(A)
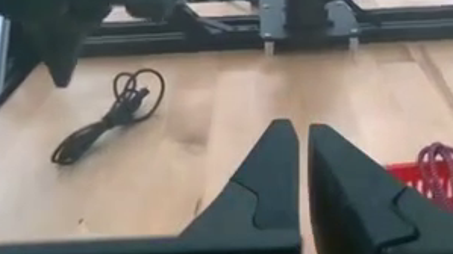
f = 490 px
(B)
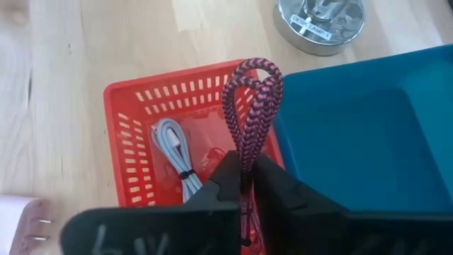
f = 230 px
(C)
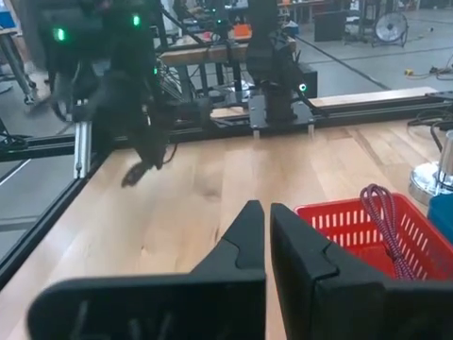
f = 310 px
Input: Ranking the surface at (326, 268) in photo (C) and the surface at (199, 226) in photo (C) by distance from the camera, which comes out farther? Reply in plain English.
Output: Between the surface at (326, 268) in photo (C) and the surface at (199, 226) in photo (C), the greater distance from the camera belongs to the surface at (199, 226) in photo (C).
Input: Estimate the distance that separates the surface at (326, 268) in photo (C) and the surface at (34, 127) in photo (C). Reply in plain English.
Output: The direct distance between the surface at (326, 268) in photo (C) and the surface at (34, 127) in photo (C) works out to 389.8 cm.
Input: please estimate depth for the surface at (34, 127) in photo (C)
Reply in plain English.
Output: The range from the camera to the surface at (34, 127) in photo (C) is 334.8 cm.
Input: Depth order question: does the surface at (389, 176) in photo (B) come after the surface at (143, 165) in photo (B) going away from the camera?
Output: yep
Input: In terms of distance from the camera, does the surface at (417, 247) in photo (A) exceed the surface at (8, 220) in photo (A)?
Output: nope
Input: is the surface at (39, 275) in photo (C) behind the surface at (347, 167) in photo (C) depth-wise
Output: nope
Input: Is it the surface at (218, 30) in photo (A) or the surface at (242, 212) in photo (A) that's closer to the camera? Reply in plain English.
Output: The nearer to the camera, of the surface at (218, 30) in photo (A) and the surface at (242, 212) in photo (A), is the surface at (242, 212) in photo (A).
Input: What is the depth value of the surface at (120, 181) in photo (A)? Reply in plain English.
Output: The surface at (120, 181) in photo (A) appears at a camera distance of 42.6 cm.
